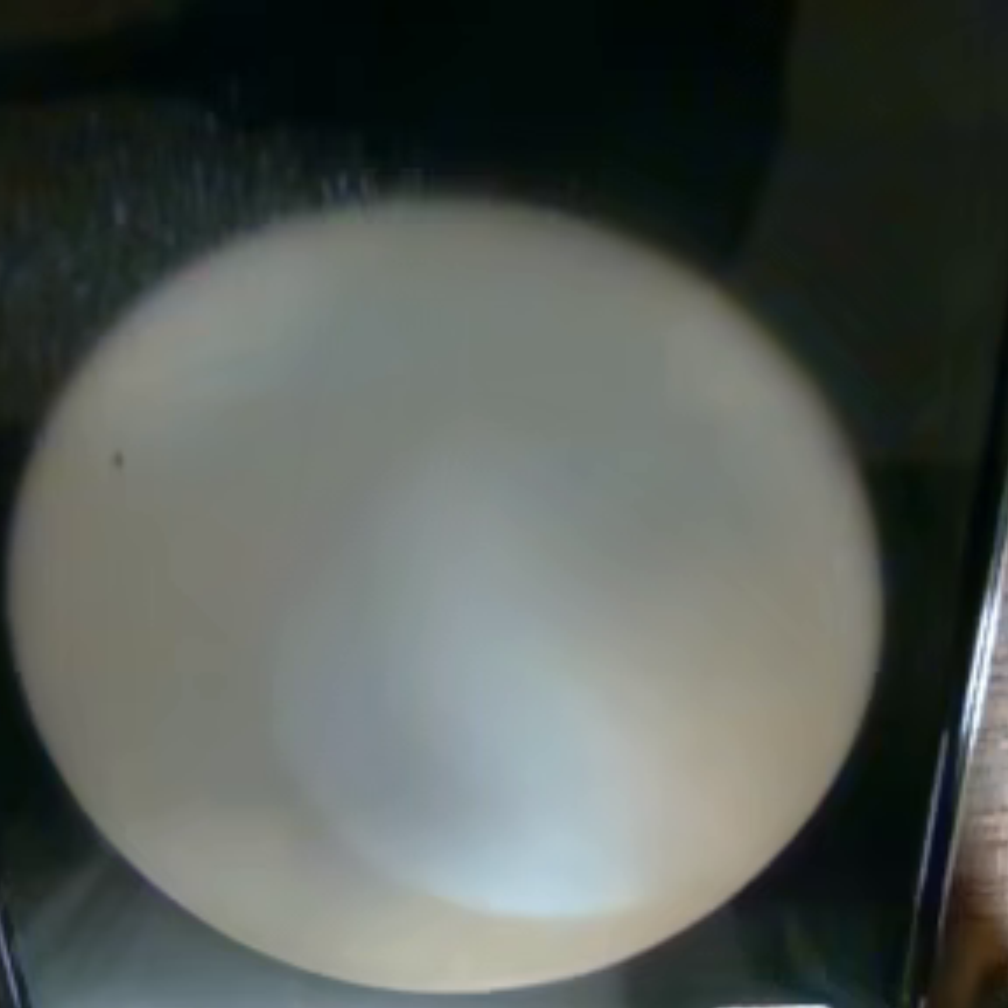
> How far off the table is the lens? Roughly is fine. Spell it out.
Eight centimetres
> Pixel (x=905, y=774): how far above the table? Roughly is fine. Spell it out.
Zero centimetres
